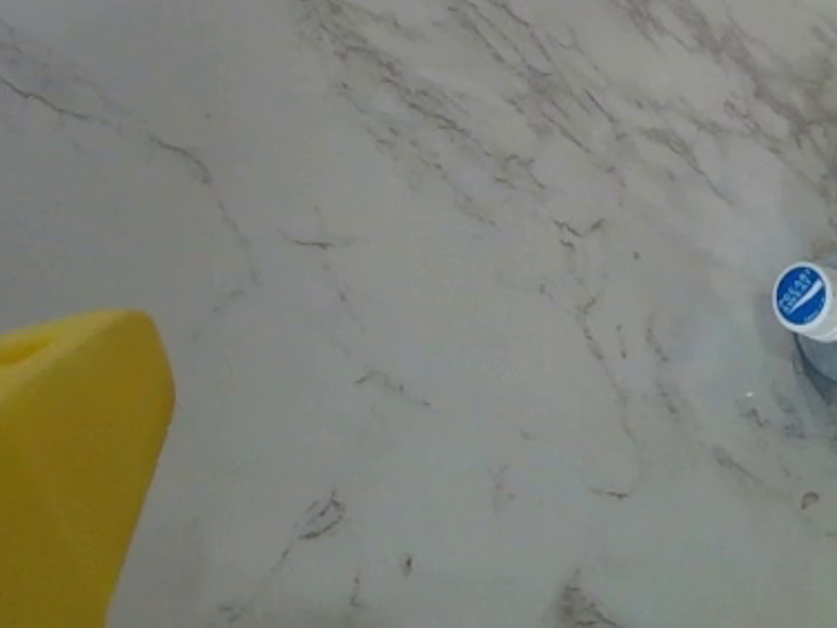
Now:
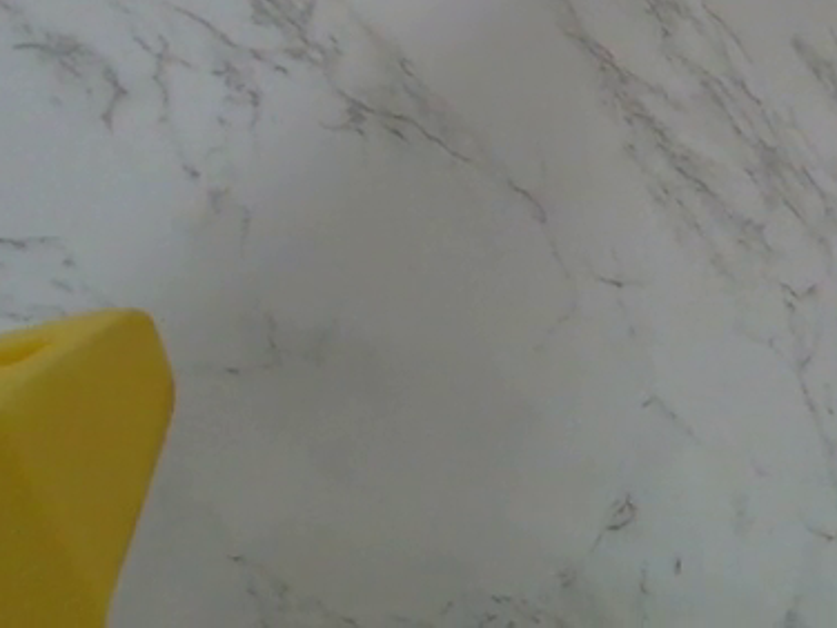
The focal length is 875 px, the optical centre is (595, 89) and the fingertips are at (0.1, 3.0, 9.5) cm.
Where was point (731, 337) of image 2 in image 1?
[486, 289]
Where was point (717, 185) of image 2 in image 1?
[469, 120]
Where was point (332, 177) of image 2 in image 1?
out of view
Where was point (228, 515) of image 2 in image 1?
out of view
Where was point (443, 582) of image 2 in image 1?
out of view
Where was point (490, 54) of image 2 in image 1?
out of view
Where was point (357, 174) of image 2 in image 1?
out of view
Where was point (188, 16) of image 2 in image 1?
out of view
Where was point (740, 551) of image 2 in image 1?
[496, 531]
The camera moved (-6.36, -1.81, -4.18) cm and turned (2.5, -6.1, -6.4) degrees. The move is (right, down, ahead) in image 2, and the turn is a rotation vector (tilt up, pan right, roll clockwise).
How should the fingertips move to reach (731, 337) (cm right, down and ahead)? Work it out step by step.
Match in image 1: (486, 289)
Lens distortion: small
Without the rotation = (486, 289) rotated by (-2.5, 6.1, 6.4) degrees = (555, 319)
Disparity in x = 555 - 731 = -176 px
Pixels from centre = 555 - 595 = -40 px
Depth = (focal length · move right - pixels from centre · move ahead) / disparity = (875 · (-6.36) - (-40) · (-4.18)) / (-176) = (-5565 - 167.2) / (-176) = -5732.2 / (-176) = 32.6 cm
Right of the camera = (x - centre x) · depth / focal length = (731 - 595) · 32.6 / 875 = 5.1 cm
Down from the camera = (y - centre y) · depth / focal length = (337 - 89) · 32.6 / 875 = 9.2 cm
Offset = (right, down, depth) - fingertips = (5.1, 9.2, 32.6) - (0.1, 3.0, 9.5) = (5.0, 6.2, 23.1) cm
Would closing now pinch that exact spot? no
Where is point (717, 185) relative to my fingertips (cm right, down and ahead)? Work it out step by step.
Match in image 1: (469, 120)
Lens distortion: small
Without the rotation = (469, 120) rotated by (-2.5, 6.1, 6.4) degrees = (558, 149)
Disparity in x = 558 - 717 = -159 px
Pixels from centre = 558 - 595 = -37 px
Depth = (focal length · move right - pixels from centre · move ahead) / disparity = (875 · (-6.36) - (-37) · (-4.18)) / (-159) = (-5565 - 154.66) / (-159) = -5719.66 / (-159) = 36.0 cm
Right of the camera = (x - centre x) · depth / focal length = (717 - 595) · 36.0 / 875 = 5.0 cm
Down from the camera = (y - centre y) · depth / focal length = (185 - 89) · 36.0 / 875 = 3.9 cm
Offset = (right, down, depth) - fingertips = (5.0, 3.9, 36.0) - (0.1, 3.0, 9.5) = (4.9, 0.9, 26.5) cm
Would closing now pinch that exact spot? no
